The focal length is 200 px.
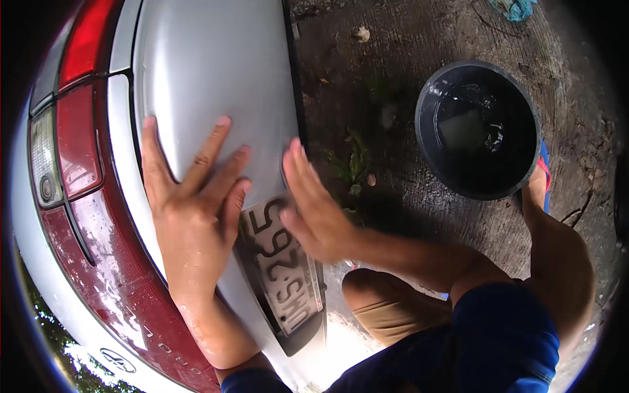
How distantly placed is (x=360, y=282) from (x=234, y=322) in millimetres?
452

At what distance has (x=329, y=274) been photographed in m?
1.156

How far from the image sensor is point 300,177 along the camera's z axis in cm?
27.6

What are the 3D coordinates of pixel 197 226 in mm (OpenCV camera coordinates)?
(-103, 22, 144)

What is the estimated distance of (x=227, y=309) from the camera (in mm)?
224

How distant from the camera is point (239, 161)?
19.5cm

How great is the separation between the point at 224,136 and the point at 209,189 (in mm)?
56

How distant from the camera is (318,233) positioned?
26.3 centimetres

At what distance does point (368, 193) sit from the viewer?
77.1 cm

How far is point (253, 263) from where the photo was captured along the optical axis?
0.320m

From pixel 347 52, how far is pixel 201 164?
0.679 m

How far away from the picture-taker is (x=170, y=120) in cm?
17.5

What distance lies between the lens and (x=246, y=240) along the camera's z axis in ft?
0.992

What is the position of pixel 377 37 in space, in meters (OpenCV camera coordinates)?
(0.181, -0.531, 0.481)

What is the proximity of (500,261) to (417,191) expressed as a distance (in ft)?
1.353

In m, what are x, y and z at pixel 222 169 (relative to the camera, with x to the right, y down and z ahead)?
(-0.096, -0.030, 0.178)
